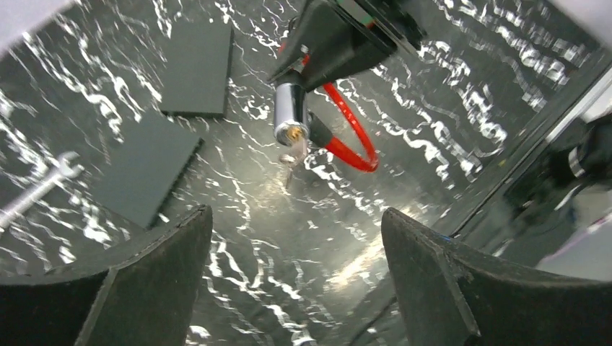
Query: I'm about to grab the dark block at column 198, row 50. How wide is it? I need it in cm.
Result: About 10.2 cm.
Query: What gripper opening do I need for the chrome cylinder at column 291, row 120? I need it in cm.
Result: Close to 2.3 cm.
Query: Next, the distance between the dark block at column 198, row 50 and the chrome cylinder at column 291, row 120. I need it in cm.
Result: I get 38.1 cm.
